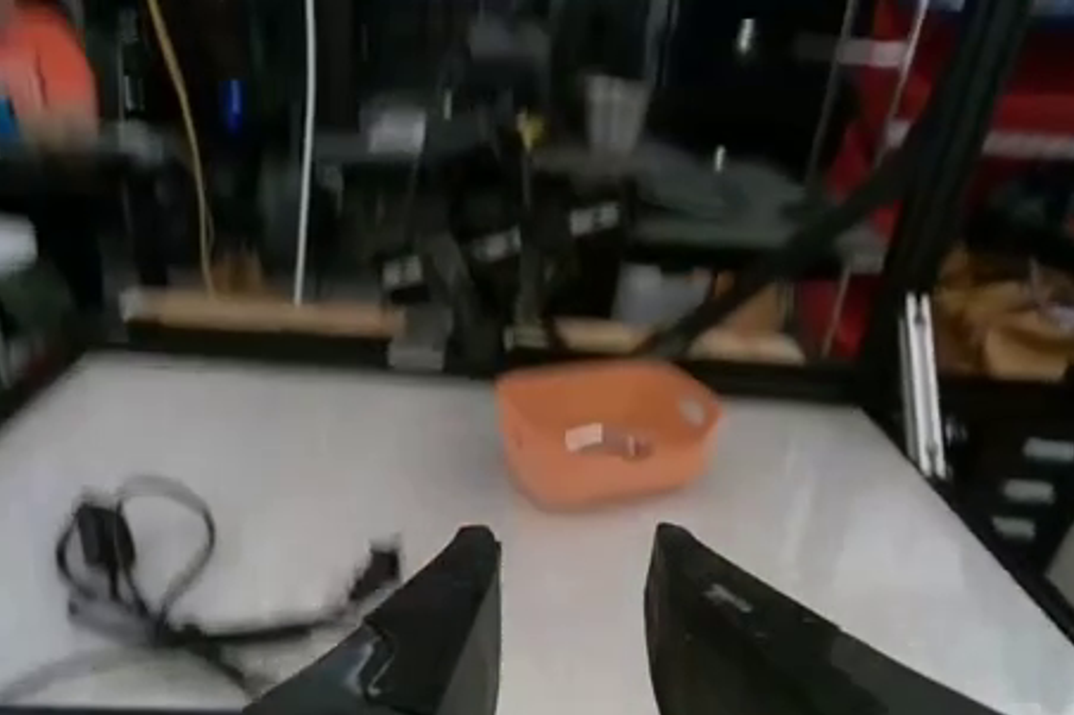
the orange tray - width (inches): 6
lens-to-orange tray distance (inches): 24
